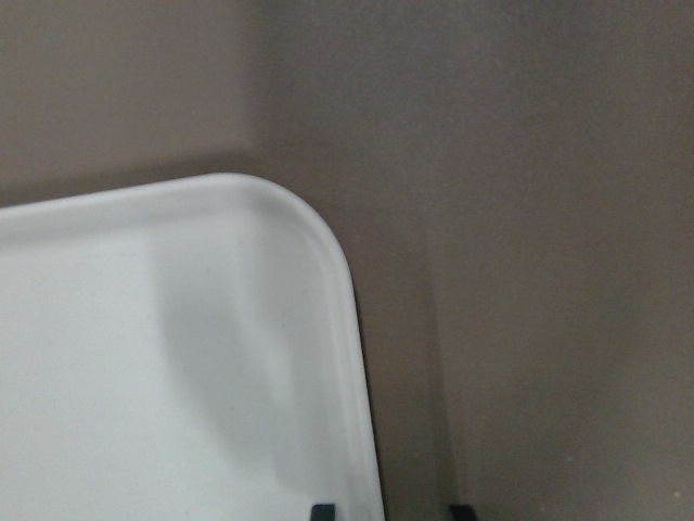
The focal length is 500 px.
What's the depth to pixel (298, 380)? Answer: 154 mm
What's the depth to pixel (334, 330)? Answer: 151 mm
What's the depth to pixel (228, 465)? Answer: 161 mm
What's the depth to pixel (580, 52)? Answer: 135 mm
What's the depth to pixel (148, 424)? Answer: 161 mm
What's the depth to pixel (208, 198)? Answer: 151 mm
